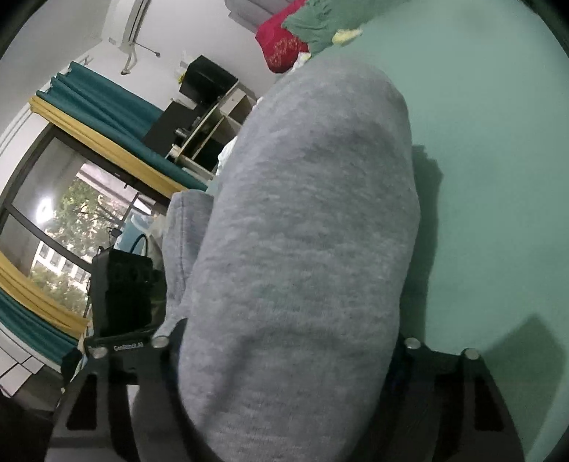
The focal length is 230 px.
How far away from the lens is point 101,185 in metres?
2.577

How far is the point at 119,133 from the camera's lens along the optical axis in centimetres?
118.2

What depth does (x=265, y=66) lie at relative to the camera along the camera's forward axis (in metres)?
1.538

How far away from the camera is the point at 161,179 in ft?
4.507

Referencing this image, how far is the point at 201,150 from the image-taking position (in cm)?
167.2

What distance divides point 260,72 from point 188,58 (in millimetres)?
652

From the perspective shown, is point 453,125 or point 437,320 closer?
point 437,320

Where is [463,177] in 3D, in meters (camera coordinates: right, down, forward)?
(0.131, -0.040, 0.122)

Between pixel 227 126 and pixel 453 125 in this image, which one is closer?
pixel 453 125

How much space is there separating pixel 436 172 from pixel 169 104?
2.103 m

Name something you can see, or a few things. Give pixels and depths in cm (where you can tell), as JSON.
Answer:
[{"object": "window", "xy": [61, 220]}, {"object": "red cushion", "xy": [281, 47], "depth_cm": 100.0}]

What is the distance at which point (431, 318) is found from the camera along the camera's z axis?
0.104m

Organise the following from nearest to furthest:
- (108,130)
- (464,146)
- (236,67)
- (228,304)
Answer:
1. (228,304)
2. (464,146)
3. (108,130)
4. (236,67)

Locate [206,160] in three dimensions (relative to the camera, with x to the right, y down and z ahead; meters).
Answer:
(-0.651, -0.592, 1.722)

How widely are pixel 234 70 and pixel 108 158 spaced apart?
129.8 centimetres

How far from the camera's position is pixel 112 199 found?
2.734 meters

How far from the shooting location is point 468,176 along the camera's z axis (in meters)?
0.118

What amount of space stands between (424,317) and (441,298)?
16 mm
